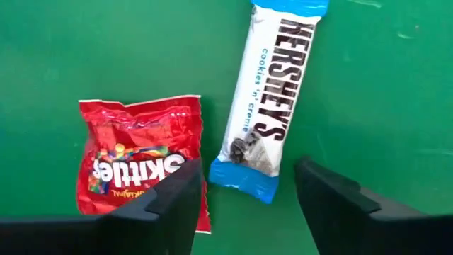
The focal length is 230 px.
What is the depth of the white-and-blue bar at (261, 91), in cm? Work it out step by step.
Actual size ≈ 2.7 cm
Edge pixels: (236, 84), (296, 101)
Size in the image = √((296 - 236)² + (101 - 84)²) = 62 px
Distance from the camera = focal length · actual size / size in the image = 230 · 2.7 / 62 = 10.0 cm
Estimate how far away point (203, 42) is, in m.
0.12
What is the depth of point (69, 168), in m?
0.14
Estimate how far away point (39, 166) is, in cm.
15.1
